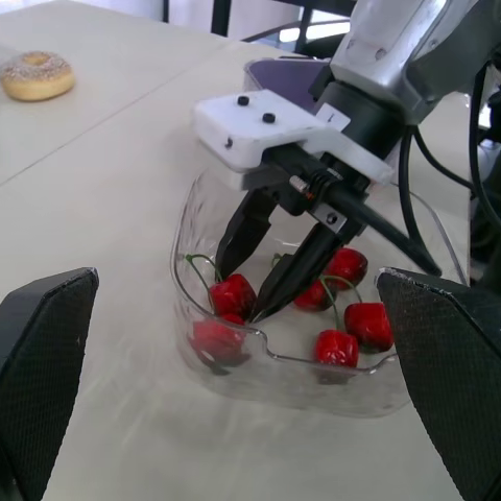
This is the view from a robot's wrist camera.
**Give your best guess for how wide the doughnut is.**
8.2cm

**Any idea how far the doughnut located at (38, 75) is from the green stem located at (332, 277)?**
40.4cm

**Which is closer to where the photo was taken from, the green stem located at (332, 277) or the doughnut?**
the green stem

